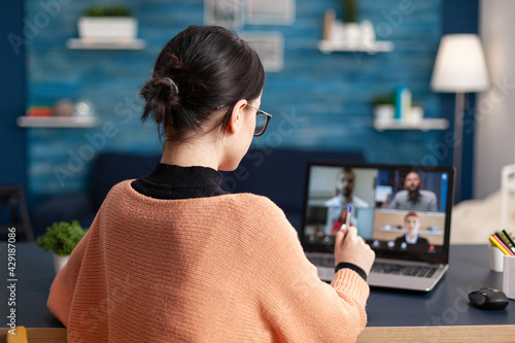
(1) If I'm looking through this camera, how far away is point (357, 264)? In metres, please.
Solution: 1.77
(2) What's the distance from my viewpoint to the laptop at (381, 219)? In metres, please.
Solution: 2.21
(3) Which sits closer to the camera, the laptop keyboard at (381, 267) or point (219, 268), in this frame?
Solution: point (219, 268)
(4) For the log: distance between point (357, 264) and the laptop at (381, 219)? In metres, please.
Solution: 0.45
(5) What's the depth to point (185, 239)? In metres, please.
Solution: 1.59
